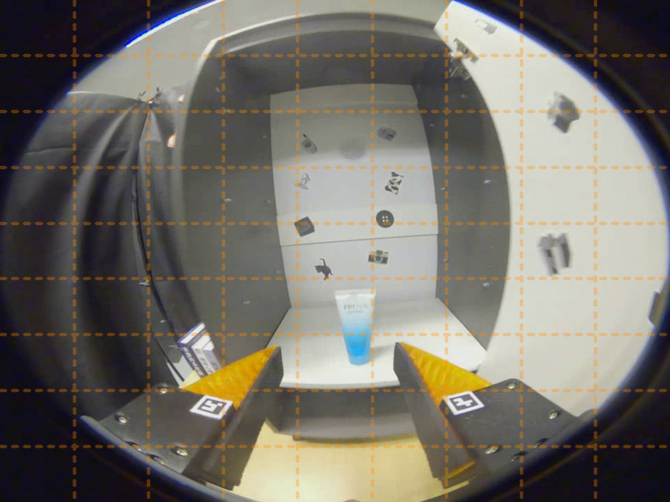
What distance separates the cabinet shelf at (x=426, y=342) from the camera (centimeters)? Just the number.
31.2
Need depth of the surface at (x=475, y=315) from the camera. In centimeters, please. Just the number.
29.7
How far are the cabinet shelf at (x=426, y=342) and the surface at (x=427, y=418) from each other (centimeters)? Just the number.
28.4
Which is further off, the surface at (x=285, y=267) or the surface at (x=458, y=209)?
surface at (x=285, y=267)
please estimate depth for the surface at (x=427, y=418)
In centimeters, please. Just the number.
6.3
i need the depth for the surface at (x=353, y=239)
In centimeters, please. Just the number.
48.0
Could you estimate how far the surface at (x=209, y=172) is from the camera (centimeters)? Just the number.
22.4
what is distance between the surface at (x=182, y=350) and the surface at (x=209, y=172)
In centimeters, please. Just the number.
45.1
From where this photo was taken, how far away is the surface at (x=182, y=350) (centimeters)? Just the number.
39.0
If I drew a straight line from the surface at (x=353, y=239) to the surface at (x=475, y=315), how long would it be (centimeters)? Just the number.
29.3
